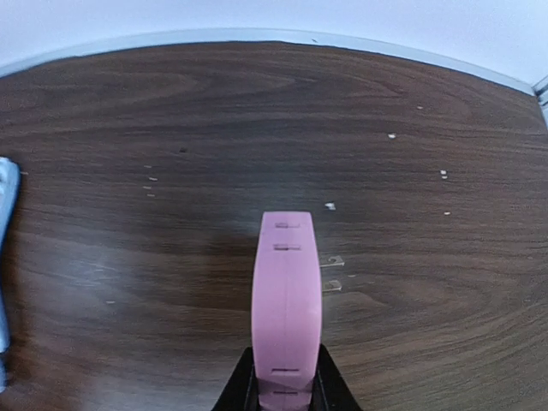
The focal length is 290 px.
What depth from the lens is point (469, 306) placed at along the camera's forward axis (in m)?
0.21

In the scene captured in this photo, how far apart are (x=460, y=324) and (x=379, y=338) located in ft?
0.27

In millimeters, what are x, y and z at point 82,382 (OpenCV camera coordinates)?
(-156, 142, 164)

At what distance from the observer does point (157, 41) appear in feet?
0.79

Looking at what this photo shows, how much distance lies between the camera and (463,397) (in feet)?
0.61

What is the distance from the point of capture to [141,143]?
0.704ft

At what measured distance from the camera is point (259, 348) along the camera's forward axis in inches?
2.53

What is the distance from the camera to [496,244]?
22.3 centimetres

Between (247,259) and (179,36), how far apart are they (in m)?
0.22

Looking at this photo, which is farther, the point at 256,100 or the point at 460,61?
the point at 460,61

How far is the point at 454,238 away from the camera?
0.22m

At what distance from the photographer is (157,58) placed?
0.24m

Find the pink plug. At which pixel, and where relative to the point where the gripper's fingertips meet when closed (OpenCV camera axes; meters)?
(287, 300), offset (0.000, -0.032, -0.027)

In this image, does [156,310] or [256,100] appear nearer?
[156,310]

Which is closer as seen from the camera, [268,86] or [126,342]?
[126,342]

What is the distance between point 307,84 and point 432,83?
0.460 feet

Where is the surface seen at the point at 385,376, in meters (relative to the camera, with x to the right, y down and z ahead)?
(0.084, 0.134, 0.188)

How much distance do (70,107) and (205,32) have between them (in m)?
0.15
